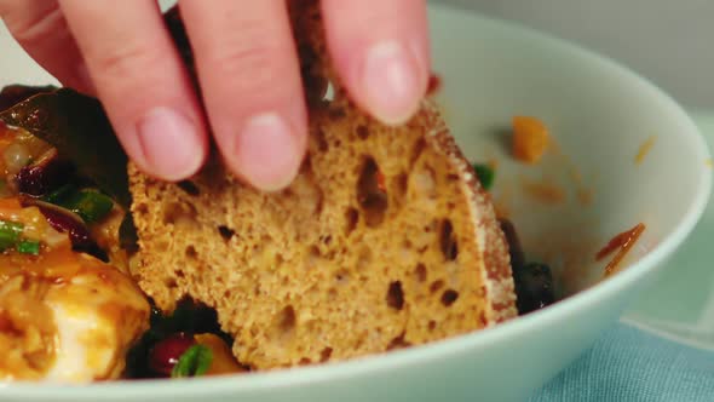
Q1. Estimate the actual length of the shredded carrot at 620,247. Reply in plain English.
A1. The length of the shredded carrot at 620,247 is about 1.3 cm.

